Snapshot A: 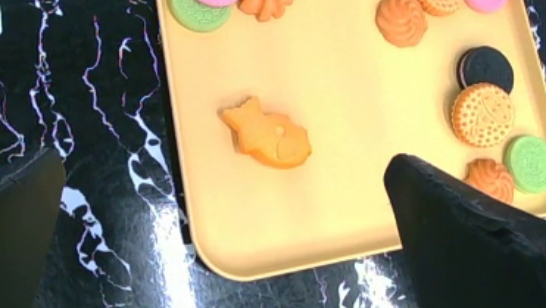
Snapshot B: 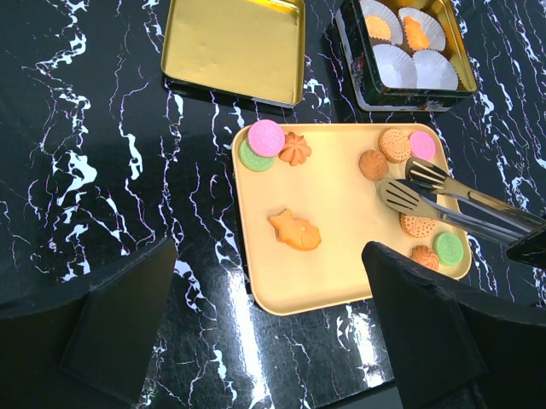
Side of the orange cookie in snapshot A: right.
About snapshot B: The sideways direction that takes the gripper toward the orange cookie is right.
